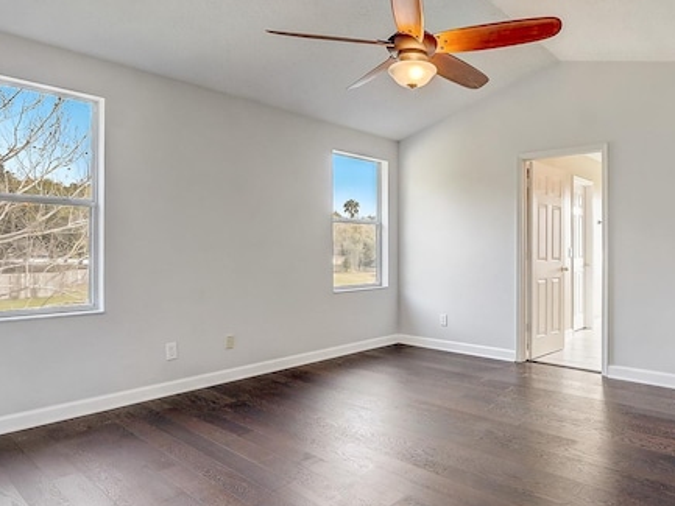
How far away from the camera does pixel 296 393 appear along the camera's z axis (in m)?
3.97

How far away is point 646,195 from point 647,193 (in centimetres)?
2

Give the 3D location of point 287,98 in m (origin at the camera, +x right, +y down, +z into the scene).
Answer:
(-0.43, -1.40, 4.43)

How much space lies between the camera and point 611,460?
2544mm

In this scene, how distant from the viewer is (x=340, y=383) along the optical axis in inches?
165

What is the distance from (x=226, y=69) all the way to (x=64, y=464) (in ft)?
9.20

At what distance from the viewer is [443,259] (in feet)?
17.5

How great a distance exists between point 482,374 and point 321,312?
5.59ft

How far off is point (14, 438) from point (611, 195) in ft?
15.4

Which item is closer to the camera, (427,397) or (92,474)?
(92,474)

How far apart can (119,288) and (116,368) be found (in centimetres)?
57

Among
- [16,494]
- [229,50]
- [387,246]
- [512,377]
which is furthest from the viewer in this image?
[387,246]

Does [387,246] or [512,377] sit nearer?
[512,377]

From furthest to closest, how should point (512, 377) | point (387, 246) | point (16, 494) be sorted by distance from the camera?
point (387, 246)
point (512, 377)
point (16, 494)

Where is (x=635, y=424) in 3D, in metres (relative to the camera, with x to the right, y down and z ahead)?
(1.95, 1.12, 3.03)

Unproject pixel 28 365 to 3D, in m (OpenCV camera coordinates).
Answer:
(-1.93, 0.70, 3.40)

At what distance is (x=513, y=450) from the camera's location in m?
2.74

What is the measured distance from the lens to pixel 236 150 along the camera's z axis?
14.3ft

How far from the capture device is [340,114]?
4836mm

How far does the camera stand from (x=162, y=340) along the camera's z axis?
3.99m

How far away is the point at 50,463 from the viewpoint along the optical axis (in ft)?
9.42

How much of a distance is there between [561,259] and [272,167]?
3362mm

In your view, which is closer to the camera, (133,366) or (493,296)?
(133,366)
